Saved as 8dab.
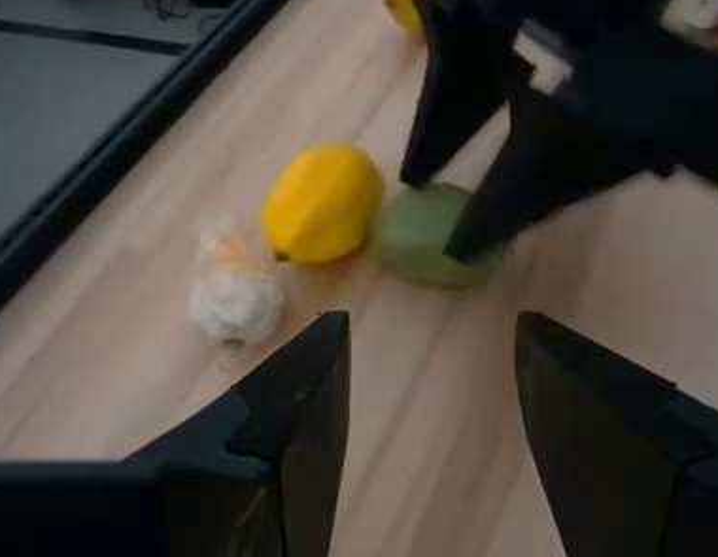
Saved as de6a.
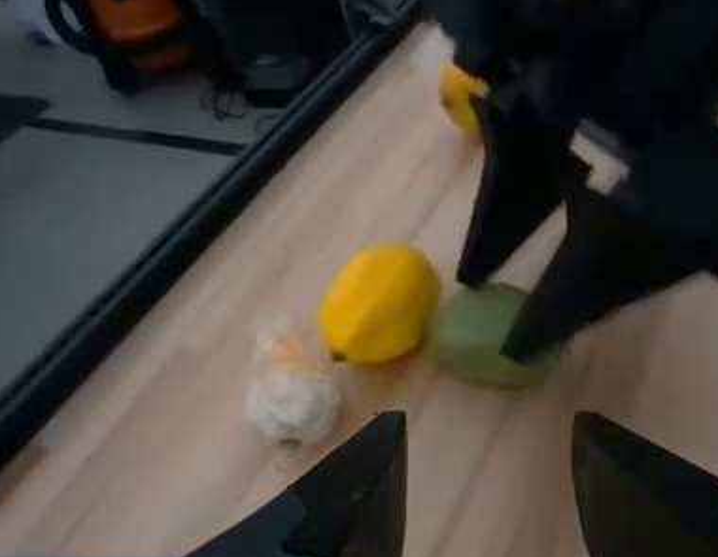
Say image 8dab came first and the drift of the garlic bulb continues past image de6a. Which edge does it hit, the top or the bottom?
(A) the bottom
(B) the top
A
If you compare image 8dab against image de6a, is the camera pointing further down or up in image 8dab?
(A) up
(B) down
B
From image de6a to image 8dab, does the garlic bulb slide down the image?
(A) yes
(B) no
B
